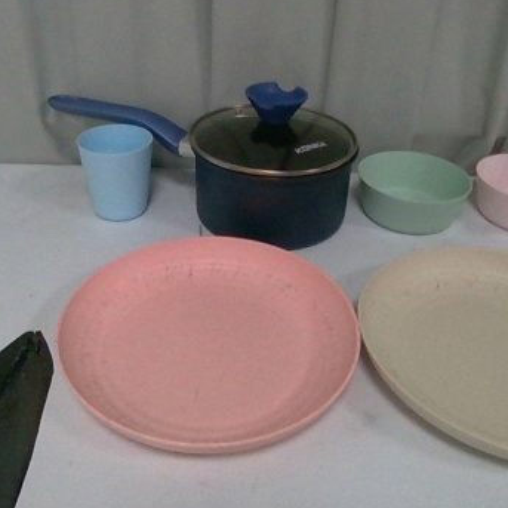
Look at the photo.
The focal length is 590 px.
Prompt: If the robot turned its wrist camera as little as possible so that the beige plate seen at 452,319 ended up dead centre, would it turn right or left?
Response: right

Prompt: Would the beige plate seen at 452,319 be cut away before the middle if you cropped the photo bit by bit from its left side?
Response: no

